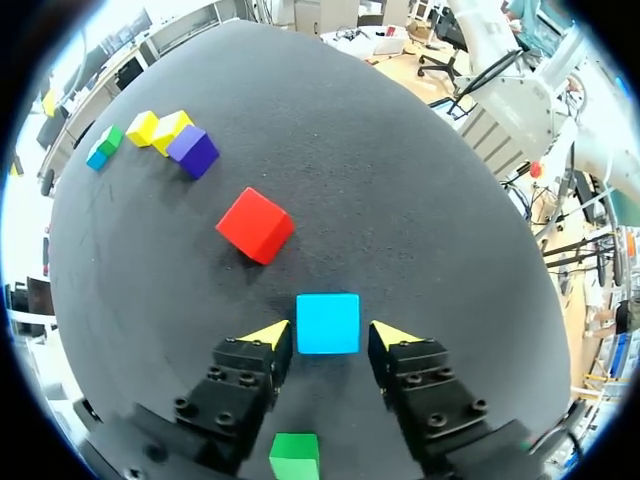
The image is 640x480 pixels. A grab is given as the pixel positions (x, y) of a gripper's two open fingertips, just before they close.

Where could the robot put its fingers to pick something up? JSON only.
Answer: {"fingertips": [[283, 317], [372, 317]]}

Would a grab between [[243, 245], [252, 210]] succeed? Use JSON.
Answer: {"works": false, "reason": "too_narrow"}

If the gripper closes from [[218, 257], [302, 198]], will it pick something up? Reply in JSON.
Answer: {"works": true}

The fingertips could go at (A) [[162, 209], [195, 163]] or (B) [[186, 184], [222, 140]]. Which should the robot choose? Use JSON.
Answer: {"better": "B", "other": "finger_hits_object"}

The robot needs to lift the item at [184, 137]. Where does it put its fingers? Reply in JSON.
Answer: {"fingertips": [[169, 188], [225, 128]]}

